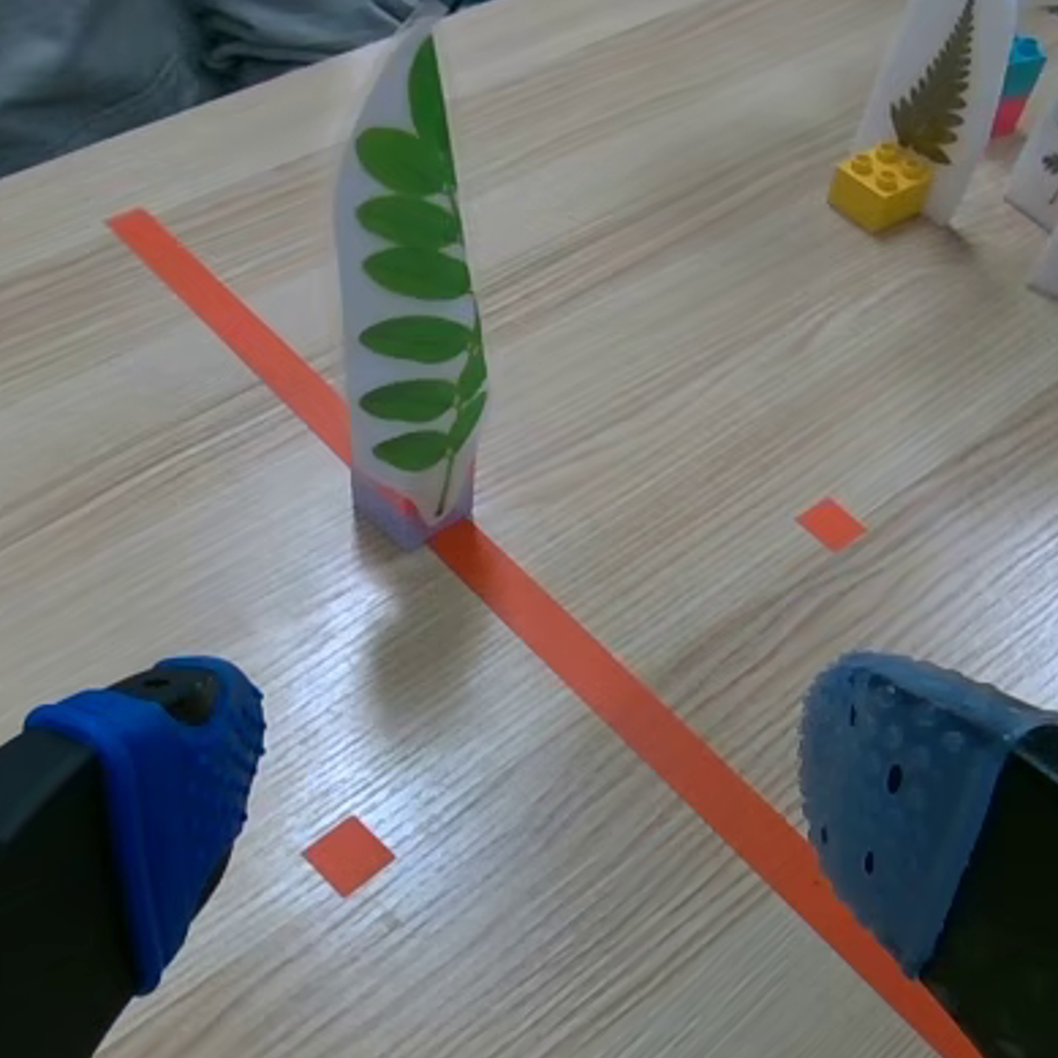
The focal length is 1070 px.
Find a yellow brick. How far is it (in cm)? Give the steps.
Pixel: (882, 183)
Opposite edges: (838, 166), (920, 207)
Apparent span = √((920 - 838)² + (207 - 166)²) = 92 px
Actual span ≈ 4.5 cm
Depth = focal length × actual span / apparent span = 1070 × 4.5 / 92 = 52.3 cm
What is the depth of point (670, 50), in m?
0.600
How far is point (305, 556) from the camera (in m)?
0.385
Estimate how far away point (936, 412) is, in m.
0.435
